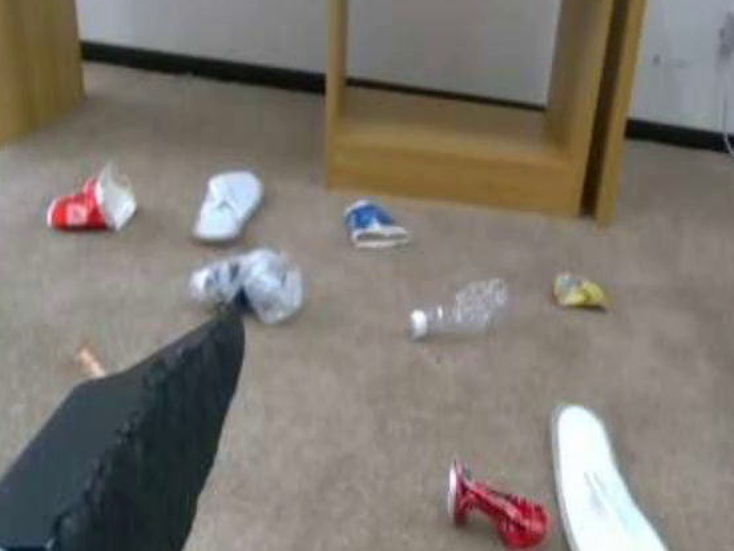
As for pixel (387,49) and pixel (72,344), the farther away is pixel (387,49).
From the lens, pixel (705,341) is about 103 centimetres away.
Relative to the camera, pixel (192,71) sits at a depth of 203 centimetres.
